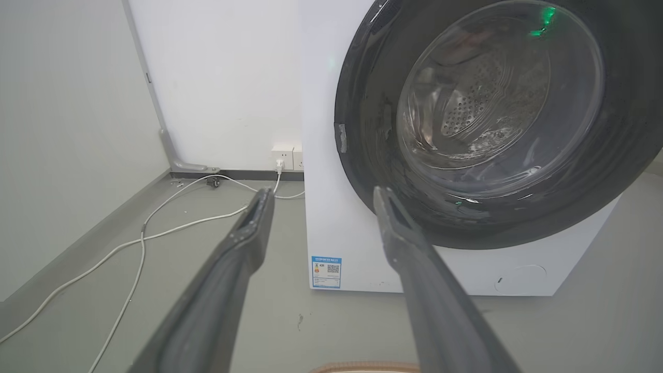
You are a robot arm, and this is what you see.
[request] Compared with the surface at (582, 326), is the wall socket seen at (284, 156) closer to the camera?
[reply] No
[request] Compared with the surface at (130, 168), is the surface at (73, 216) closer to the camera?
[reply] Yes
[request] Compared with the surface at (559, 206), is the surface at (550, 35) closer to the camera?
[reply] Yes
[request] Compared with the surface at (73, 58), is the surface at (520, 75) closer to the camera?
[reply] Yes
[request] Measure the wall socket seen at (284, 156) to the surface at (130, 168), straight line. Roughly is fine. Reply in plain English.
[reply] Roughly 59 cm.
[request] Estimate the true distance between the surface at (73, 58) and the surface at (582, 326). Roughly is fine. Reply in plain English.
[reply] roughly 154 cm
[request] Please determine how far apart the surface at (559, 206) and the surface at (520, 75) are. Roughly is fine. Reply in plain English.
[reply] Estimated: 23 cm.
